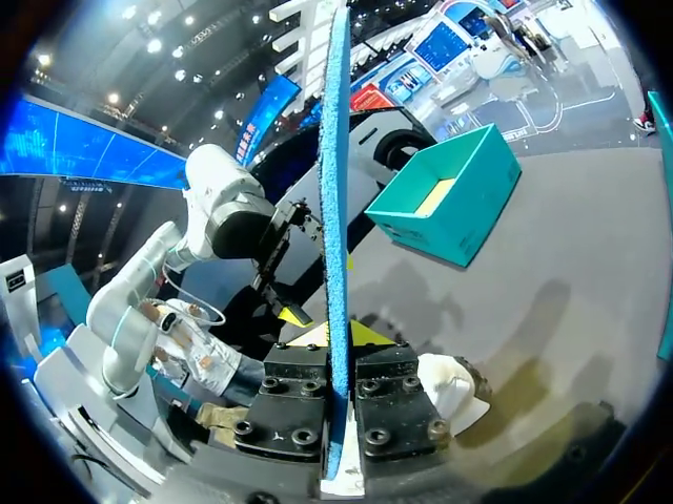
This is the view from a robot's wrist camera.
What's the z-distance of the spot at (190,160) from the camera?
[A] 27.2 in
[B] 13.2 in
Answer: [B] 13.2 in
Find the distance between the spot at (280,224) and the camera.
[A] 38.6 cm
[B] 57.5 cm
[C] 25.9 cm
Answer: [C] 25.9 cm
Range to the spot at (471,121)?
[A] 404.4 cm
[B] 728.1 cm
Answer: [A] 404.4 cm
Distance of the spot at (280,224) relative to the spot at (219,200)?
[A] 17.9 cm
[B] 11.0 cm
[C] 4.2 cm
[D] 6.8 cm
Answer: [B] 11.0 cm
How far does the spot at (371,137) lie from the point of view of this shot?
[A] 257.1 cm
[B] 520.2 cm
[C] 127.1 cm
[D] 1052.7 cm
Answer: [A] 257.1 cm
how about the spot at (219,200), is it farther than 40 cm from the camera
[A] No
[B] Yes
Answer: [A] No
